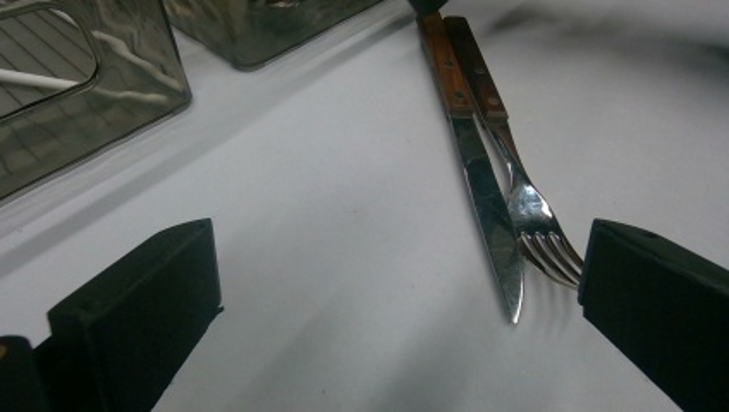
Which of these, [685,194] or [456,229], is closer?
[456,229]

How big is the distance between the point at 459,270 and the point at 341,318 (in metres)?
0.051

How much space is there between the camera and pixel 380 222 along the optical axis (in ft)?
0.519

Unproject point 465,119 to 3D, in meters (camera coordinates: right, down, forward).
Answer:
(0.051, -0.045, 0.191)

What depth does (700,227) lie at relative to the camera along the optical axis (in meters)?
0.174

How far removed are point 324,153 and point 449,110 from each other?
69mm

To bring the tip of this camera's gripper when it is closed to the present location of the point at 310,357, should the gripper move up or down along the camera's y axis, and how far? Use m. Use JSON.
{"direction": "down", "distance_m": 0.043}

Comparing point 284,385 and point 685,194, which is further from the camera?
point 685,194

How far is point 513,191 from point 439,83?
2.93 inches

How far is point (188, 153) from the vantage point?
17.0cm

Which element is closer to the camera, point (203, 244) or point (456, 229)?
point (203, 244)

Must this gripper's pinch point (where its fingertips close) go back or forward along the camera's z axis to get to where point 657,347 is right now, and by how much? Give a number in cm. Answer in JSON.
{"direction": "back", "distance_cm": 4.5}

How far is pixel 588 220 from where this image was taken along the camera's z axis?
17.0 cm

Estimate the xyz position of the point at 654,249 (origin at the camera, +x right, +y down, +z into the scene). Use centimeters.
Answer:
(5.5, 0.8, 7.1)

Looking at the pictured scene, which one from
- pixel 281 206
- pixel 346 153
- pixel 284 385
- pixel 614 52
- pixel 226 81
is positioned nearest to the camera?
pixel 284 385

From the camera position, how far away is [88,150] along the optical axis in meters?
0.159

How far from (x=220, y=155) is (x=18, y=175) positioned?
0.245 feet

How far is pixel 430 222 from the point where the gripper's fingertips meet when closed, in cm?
5.1

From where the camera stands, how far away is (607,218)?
17.2 centimetres

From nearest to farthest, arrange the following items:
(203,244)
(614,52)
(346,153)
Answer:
(203,244), (346,153), (614,52)

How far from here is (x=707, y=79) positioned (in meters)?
0.251

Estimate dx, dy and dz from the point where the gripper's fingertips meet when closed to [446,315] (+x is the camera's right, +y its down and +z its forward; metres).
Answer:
(0.020, 0.033, 0.024)

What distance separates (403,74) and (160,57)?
0.415ft

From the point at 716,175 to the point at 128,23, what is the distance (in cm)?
28.8

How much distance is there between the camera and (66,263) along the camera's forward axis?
5.29 inches

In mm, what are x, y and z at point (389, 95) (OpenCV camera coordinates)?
(14, -62, 207)

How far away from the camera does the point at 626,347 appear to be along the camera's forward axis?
75 mm
